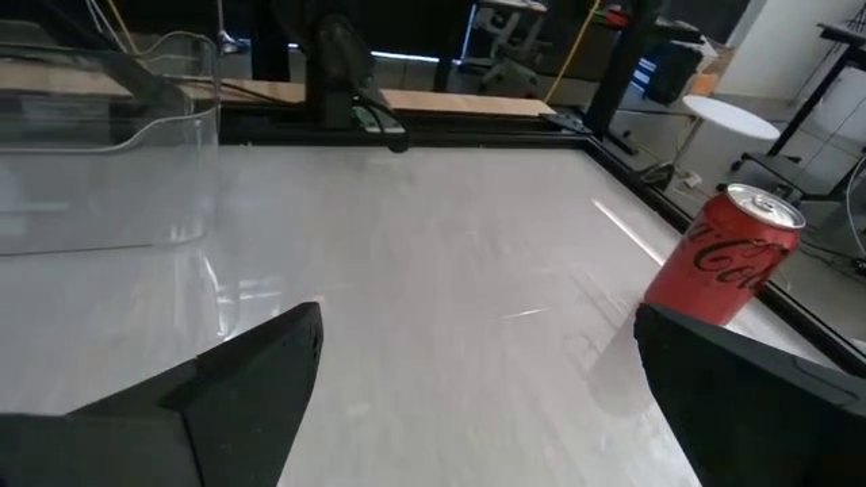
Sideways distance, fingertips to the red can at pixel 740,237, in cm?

right by 19.6 centimetres

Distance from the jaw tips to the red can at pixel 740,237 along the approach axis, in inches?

7.4 inches

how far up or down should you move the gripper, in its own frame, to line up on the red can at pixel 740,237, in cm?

down by 4.5 centimetres

